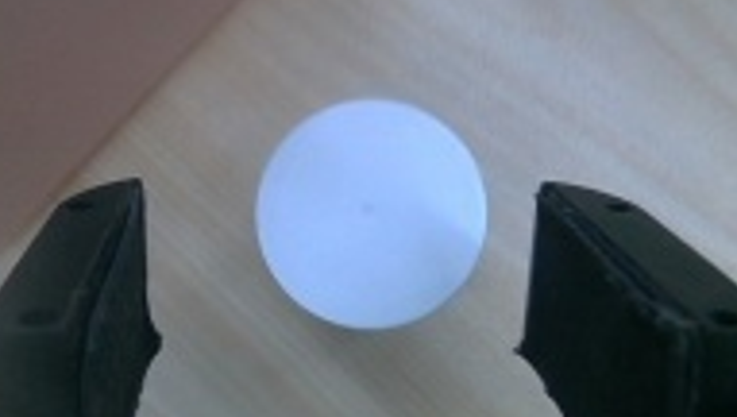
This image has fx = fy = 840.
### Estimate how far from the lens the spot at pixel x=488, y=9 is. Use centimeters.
About 20.0 cm.

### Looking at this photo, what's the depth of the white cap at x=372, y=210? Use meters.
The camera is 0.146 m from the white cap at x=372, y=210.

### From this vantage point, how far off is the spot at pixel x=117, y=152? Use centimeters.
It's 20.3 cm away.

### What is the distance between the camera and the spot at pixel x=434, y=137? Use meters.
0.147 m from the camera.

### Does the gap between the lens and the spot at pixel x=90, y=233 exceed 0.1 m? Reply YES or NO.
NO.

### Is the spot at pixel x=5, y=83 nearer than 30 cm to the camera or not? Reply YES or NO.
YES.

